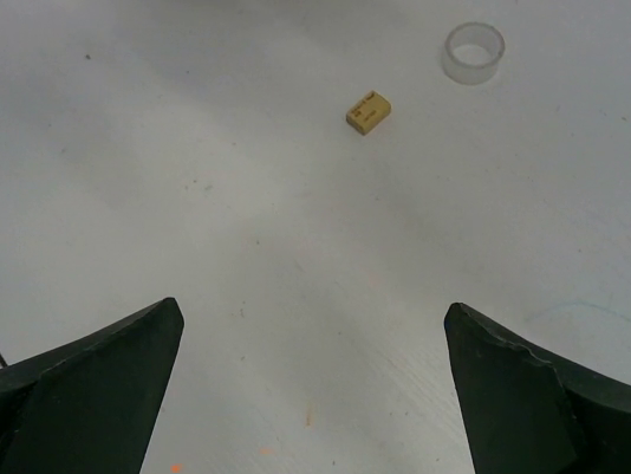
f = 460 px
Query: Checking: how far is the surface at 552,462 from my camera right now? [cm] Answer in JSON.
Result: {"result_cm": 7.7}
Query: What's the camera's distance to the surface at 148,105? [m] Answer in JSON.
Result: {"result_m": 0.429}
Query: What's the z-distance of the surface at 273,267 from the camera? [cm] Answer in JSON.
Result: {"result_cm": 35.5}
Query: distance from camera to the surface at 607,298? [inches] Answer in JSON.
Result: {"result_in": 12.4}
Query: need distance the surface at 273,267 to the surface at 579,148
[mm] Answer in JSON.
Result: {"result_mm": 260}
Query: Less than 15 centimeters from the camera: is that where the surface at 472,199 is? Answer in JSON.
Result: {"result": false}
